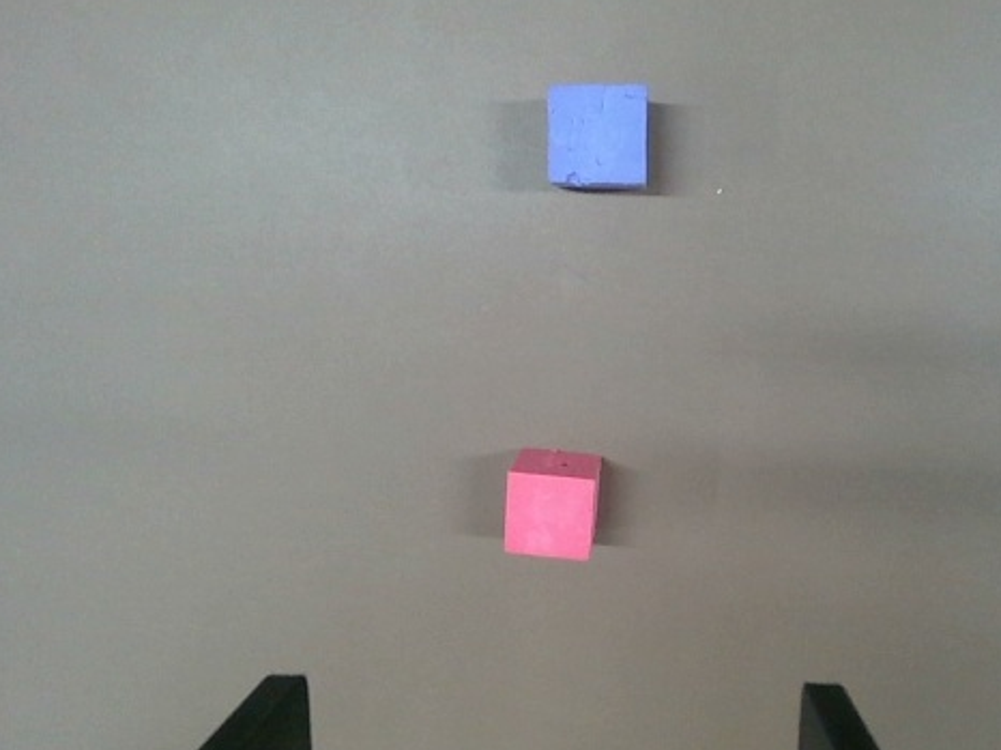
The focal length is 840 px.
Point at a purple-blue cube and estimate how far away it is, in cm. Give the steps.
Location: (598, 121)
Edge pixels: (598, 84), (598, 188)
Size in the image = 188 − 84 = 104 px
Physical size ≈ 6.1 cm
Depth = focal length × physical size / size in the image = 840 × 6.1 / 104 = 49.3 cm
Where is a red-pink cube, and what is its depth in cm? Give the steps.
Location: (550, 482)
Edge pixels: (546, 554), (556, 452)
Size in the image = √((556 − 546)² + (554 − 452)²) = 102 px
Physical size ≈ 7.3 cm
Depth = focal length × physical size / size in the image = 840 × 7.3 / 102 = 60.1 cm
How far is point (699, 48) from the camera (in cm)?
55.3
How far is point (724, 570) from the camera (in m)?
0.634
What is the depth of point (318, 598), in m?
0.657
